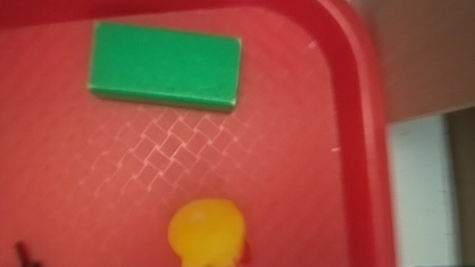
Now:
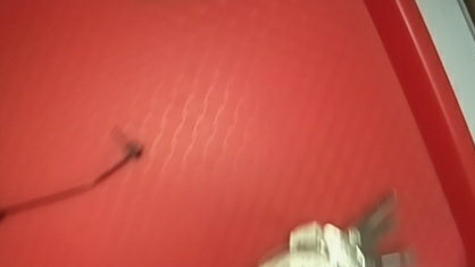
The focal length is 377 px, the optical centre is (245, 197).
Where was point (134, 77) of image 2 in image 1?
[59, 191]
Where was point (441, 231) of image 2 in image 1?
out of view
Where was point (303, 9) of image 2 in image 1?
[273, 175]
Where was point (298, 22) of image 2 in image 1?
[262, 187]
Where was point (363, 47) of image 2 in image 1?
[325, 235]
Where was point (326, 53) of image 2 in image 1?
[282, 231]
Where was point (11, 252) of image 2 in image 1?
out of view
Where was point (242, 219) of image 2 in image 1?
out of view
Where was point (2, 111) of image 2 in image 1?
out of view
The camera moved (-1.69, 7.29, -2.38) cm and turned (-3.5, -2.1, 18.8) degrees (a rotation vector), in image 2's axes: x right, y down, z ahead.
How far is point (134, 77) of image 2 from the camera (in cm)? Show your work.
Match in image 1: (59, 191)
Lens distortion: small
With the camera's turn undone = (59, 191) rotated by (3.5, 2.1, -18.8) degrees = (80, 226)
Parallax in y = 226 - 77 = 149 px
Pixels from centre = 226 - 197 = 29 px
Depth = (focal length · move down - pixels from centre · move ahead) / parallax = (377 · 7.29 - 29 · (-2.38)) / 149 = (2748.33 - (-69.02)) / 149 = 2817.35 / 149 = 18.9 cm
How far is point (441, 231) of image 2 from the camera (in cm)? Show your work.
Match in image 1: out of view, so can't triangulate
Estimated depth ≈ 21.1 cm
